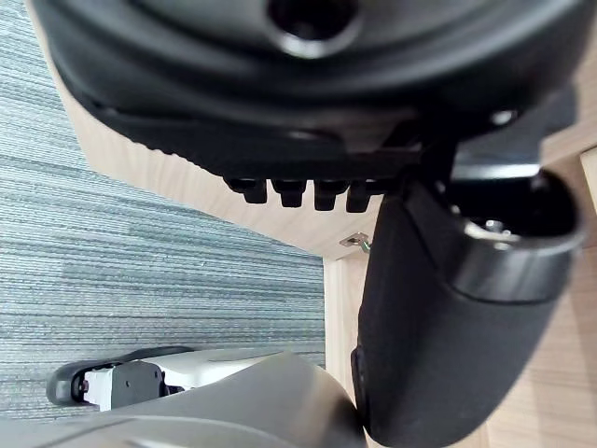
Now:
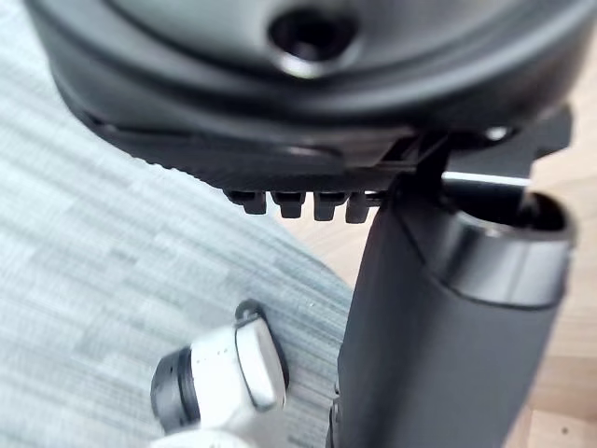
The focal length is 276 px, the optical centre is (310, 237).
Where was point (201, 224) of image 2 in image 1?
[21, 238]
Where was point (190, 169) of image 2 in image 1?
on the gripper
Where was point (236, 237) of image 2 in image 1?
[81, 238]
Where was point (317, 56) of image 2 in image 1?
moved
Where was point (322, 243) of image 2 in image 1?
[196, 204]
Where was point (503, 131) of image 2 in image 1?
moved
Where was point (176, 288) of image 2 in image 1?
[18, 333]
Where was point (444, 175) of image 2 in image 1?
moved
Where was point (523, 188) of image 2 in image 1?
moved
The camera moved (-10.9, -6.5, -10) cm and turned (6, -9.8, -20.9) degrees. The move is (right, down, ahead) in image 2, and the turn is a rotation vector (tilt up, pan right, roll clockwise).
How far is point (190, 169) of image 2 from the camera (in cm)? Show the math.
Match in image 1: it moves with the camera, so can't triangulate
Depth ~ 6.6 cm
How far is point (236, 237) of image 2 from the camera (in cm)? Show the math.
Match in image 1: (81, 238)
Lens distortion: small
Without the rotation = (81, 238) rotated by (-6, 9.8, 20.9) degrees = (160, 200)
Parallax in x = 160 - 236 = -76 px
Pixels from centre = 160 - 310 = -150 px
Depth = (focal length * move right - pixels from centre * move ahead) / parallax = (276 * (-10.9) - (-150) * (-10)) / (-76) = (-3008.4 - 1500) / (-76) = -4508.4 / (-76) = 59.3 cm
